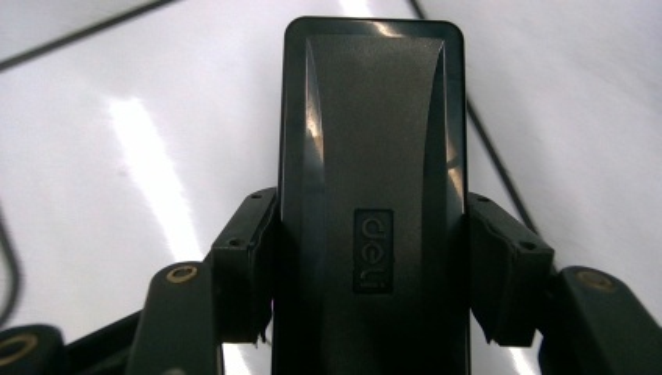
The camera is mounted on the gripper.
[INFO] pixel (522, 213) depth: 118 mm
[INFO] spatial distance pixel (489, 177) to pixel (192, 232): 104 mm
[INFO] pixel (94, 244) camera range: 112 mm
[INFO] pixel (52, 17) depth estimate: 123 mm
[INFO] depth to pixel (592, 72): 129 mm
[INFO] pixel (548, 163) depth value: 124 mm
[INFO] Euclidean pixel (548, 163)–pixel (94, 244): 162 mm
